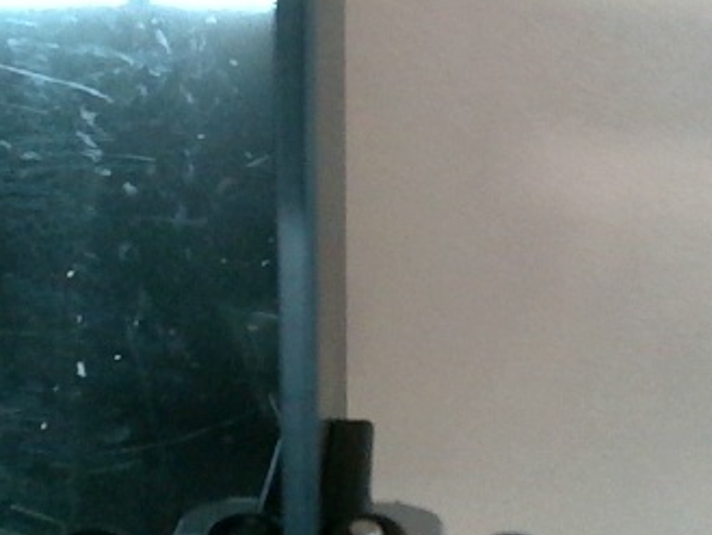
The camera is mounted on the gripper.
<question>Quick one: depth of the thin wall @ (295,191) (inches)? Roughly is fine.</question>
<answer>4 inches</answer>
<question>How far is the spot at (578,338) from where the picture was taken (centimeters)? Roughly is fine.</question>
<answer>22 centimeters</answer>
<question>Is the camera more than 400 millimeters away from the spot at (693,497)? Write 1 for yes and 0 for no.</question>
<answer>0</answer>
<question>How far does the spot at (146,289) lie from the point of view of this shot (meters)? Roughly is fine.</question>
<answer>0.21 meters</answer>
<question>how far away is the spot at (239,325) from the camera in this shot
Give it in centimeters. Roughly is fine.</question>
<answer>21 centimeters</answer>
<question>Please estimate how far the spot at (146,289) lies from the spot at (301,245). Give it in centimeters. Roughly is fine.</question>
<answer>12 centimeters</answer>
